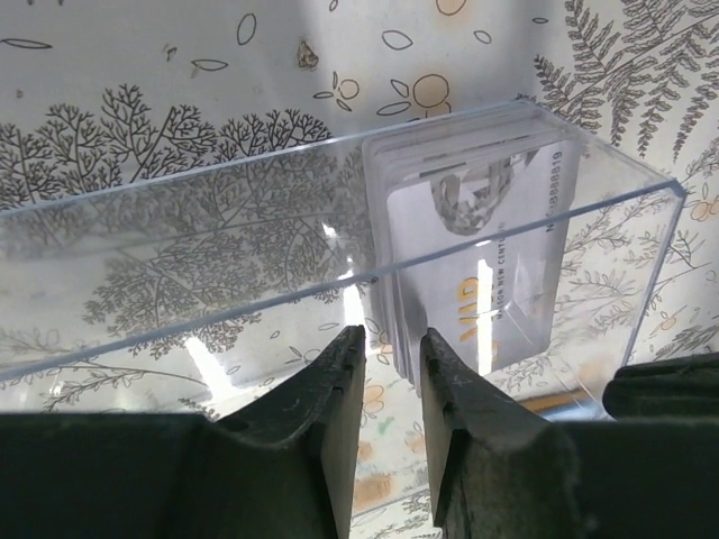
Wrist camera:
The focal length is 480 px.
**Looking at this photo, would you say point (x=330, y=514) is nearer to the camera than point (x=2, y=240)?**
Yes

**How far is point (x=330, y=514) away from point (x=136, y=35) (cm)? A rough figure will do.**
That's roughly 11 centimetres.

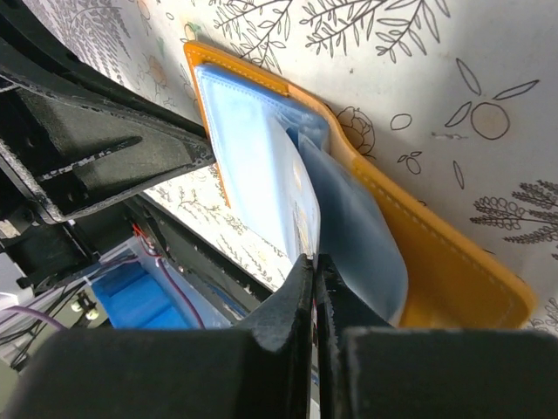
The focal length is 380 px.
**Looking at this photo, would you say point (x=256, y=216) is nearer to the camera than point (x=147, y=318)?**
Yes

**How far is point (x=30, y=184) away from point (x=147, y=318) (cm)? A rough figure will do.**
That's roughly 68 centimetres.

